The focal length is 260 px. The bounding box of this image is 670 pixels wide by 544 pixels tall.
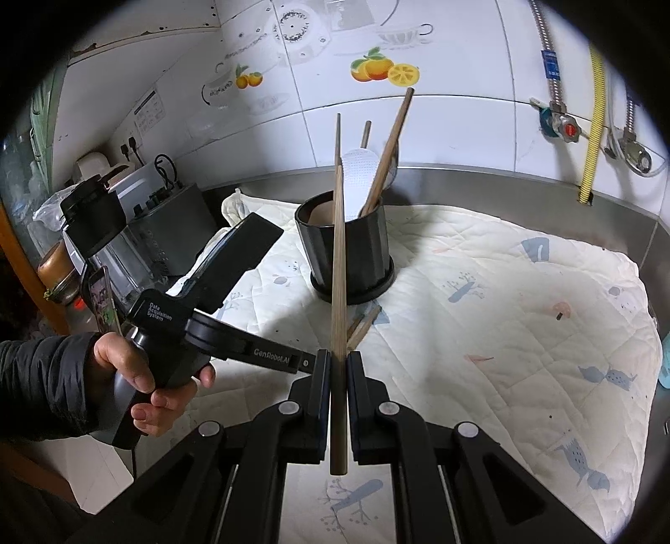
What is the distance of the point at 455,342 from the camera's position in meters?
0.242

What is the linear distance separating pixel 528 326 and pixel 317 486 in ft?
0.876

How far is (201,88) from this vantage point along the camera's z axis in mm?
363

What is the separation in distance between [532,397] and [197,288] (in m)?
0.290

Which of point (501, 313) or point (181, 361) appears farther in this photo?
point (501, 313)

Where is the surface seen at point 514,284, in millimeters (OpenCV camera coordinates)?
(227, -4, 270)

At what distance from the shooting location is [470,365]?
0.716 feet

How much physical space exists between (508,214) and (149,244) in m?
0.658

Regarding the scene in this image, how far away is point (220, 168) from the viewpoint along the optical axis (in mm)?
508

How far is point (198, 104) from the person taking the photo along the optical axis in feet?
1.294

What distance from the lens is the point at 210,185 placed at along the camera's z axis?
558mm

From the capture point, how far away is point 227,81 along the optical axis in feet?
1.115

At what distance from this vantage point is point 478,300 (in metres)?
0.271

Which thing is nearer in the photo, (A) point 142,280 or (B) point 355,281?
(B) point 355,281

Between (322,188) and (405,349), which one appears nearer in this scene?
(405,349)

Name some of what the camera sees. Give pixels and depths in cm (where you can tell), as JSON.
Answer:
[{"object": "white perforated utensil", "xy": [360, 183], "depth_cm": 29.0}, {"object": "chopstick", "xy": [337, 258]}]

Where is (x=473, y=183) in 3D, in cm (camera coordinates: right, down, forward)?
(19.3, -14.7, 30.3)

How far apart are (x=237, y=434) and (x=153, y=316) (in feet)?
0.321
